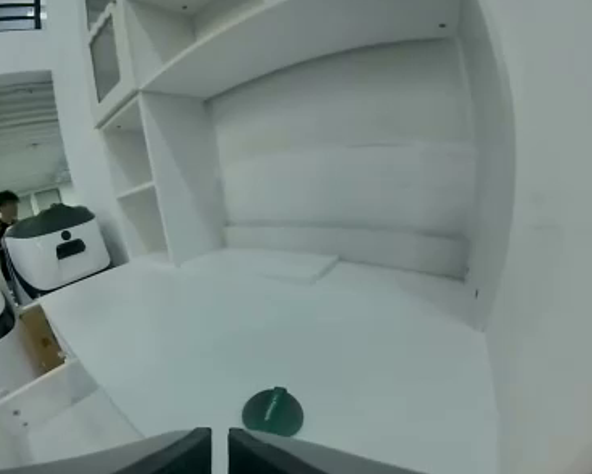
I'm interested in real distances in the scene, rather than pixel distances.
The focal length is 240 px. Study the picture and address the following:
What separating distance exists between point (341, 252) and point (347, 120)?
318 mm

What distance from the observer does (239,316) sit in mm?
365

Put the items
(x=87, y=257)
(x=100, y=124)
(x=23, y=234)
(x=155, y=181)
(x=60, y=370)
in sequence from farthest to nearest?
(x=87, y=257) → (x=23, y=234) → (x=100, y=124) → (x=155, y=181) → (x=60, y=370)

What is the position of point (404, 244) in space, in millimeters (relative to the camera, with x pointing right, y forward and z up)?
(249, 586, -9)

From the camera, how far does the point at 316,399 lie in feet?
0.683

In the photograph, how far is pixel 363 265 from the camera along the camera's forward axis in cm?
61.6

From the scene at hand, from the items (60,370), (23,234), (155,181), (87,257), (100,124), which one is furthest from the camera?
(87,257)

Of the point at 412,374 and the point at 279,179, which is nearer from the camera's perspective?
the point at 412,374

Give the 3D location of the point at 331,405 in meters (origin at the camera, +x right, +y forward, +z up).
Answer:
(0.043, 0.202, -0.154)

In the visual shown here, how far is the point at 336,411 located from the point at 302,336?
129 millimetres

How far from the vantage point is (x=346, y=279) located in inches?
20.65

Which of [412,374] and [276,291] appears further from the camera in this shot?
[276,291]

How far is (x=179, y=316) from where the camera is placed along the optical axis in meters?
0.361

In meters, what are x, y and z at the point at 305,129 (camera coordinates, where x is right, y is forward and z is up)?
(0.033, 0.653, 0.275)

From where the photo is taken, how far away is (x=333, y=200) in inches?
25.84

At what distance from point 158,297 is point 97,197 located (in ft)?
4.417

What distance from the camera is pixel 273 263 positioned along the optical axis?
61.0 centimetres

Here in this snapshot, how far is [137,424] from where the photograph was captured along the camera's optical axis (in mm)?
147

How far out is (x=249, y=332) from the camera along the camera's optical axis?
1.050 ft

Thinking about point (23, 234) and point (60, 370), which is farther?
point (23, 234)

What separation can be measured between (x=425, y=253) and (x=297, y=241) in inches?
12.64

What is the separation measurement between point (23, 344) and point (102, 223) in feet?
3.036

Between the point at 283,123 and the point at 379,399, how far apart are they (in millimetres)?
663
